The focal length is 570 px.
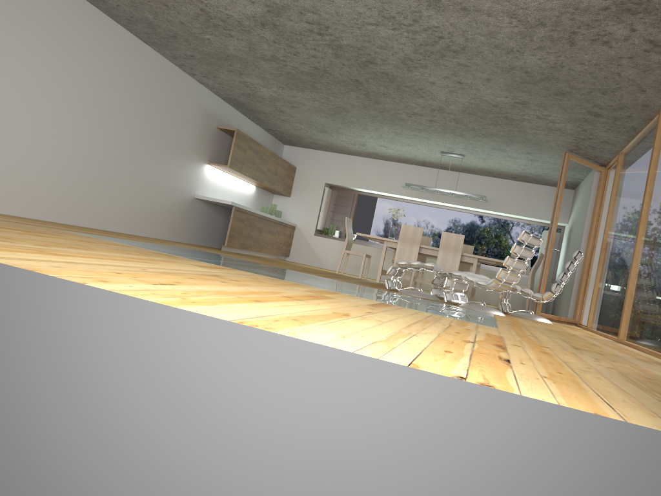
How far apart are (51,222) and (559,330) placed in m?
5.43

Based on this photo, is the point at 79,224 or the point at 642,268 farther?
the point at 79,224

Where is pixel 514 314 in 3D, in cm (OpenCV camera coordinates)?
(239, 108, 742)

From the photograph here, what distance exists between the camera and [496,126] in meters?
7.78

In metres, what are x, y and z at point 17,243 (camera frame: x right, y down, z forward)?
(-1.51, 0.06, 2.76)

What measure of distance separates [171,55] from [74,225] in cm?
262

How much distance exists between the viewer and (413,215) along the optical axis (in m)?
12.0

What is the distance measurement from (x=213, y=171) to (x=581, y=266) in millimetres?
6038

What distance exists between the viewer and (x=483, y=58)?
5580 millimetres

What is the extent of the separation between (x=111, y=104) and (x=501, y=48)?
456cm

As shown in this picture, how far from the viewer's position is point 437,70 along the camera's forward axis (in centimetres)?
614

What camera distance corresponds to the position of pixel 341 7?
5112 mm

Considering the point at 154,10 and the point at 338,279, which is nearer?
the point at 154,10

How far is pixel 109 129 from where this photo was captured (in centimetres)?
700

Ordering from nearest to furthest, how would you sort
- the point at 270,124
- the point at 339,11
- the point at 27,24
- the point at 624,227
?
the point at 339,11
the point at 27,24
the point at 624,227
the point at 270,124

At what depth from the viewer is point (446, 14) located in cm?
483

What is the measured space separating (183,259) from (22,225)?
1.33 m

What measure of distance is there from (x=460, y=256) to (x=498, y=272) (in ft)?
8.56

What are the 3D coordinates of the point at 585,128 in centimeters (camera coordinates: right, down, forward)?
(315, -126, 705)

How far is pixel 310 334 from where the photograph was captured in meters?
1.73

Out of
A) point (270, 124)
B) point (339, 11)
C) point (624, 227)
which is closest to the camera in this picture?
point (339, 11)

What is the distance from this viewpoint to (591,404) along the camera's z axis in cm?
152
